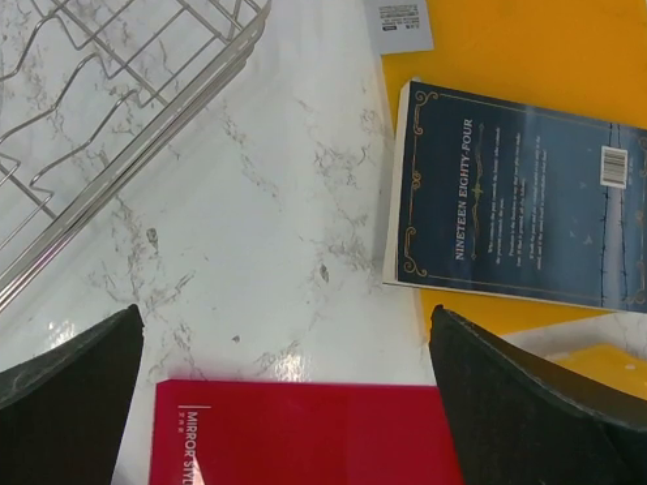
I need to know: is the yellow sheet located at (502,14) nearer the camera than the rack located at (46,80) is?
=> Nope.
what is distance between the dark blue book located at (522,197) and the spot at (4,470)
=> Approx. 37.2 cm.
What is the depth value of the red folder located at (307,471)?
=> Approx. 36.0 cm.
Estimate depth: the dark blue book located at (522,197).
=> Approx. 38.4 cm.
Distance from camera to the spot at (420,380): does it exceed 30 cm?
=> Yep.
Find the distance between the spot at (28,38) and the camera.
=> Approx. 36.2 cm.
